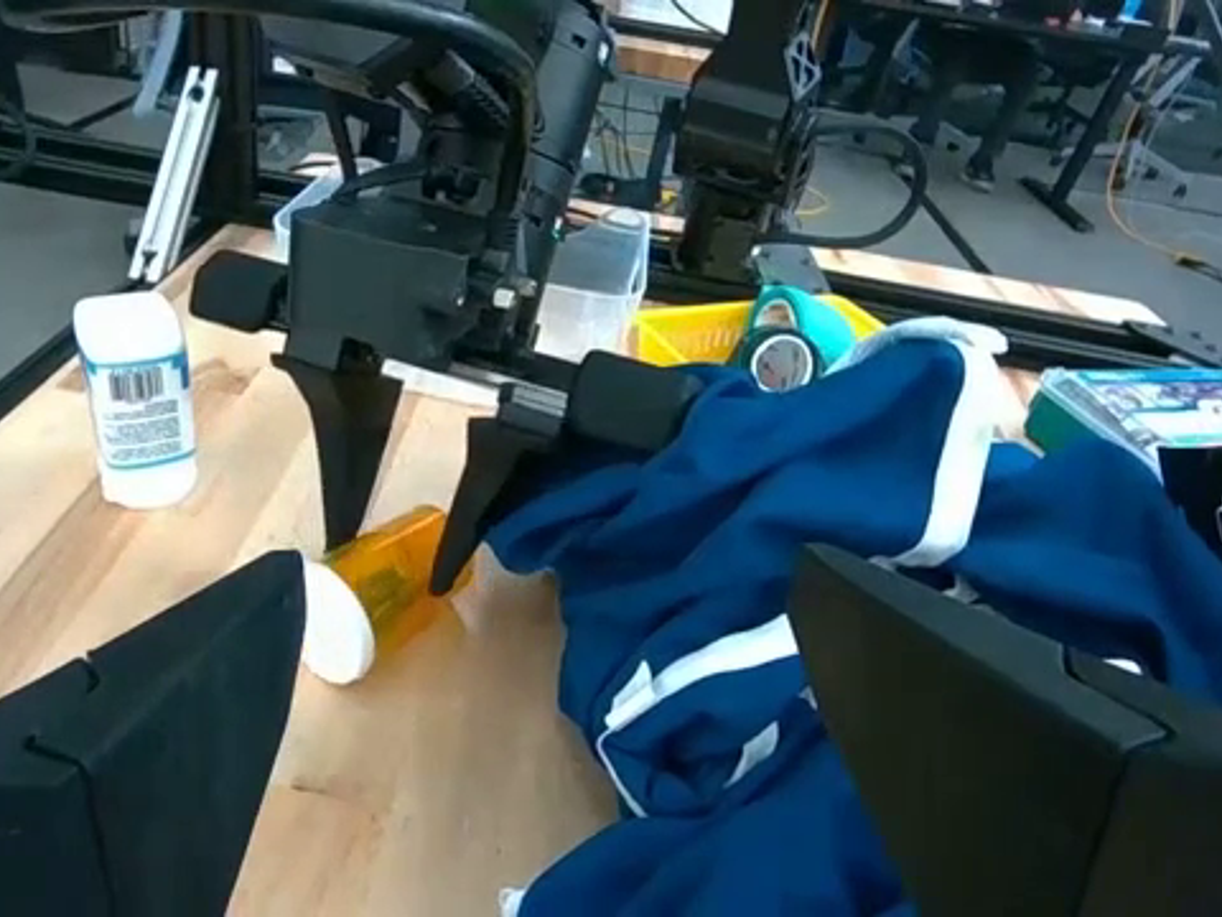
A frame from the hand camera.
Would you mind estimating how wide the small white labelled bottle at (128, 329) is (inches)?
Something like 1.5 in.

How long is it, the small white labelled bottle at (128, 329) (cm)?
close to 9.0 cm

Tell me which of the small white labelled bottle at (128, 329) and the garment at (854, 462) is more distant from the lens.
That would be the small white labelled bottle.

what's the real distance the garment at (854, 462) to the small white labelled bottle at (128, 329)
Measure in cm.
They're about 26.4 cm apart.

